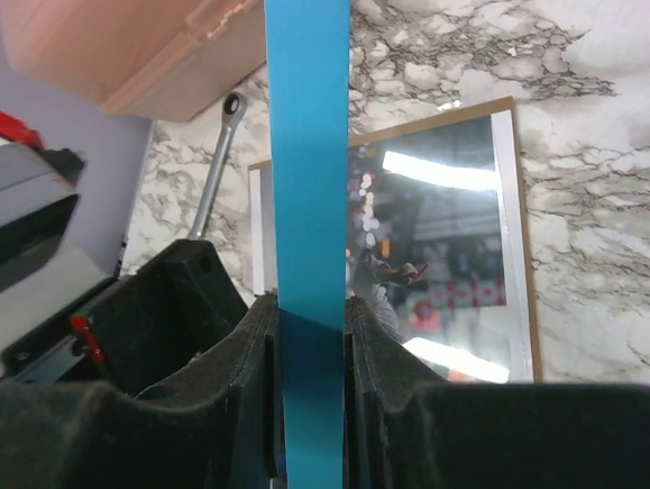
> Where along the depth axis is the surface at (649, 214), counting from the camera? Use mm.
319 mm from the camera.
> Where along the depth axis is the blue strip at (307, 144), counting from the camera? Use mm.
113 mm from the camera.
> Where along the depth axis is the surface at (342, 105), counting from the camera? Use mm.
109 mm from the camera.
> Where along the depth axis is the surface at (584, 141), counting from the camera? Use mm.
344 mm from the camera.
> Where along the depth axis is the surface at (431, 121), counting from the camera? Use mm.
410 mm from the camera.
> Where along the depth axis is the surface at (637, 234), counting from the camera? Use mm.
322 mm from the camera.
